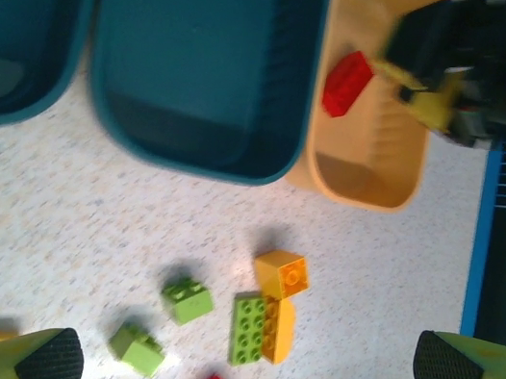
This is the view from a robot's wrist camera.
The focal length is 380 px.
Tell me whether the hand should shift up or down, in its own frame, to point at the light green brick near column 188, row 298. Down
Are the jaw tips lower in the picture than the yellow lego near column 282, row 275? Yes
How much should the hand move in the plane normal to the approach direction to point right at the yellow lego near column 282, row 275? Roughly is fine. 0.03 metres to the right, 0.13 metres down
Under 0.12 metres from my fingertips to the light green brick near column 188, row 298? No
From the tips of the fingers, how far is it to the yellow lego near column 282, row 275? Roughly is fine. Roughly 0.25 metres
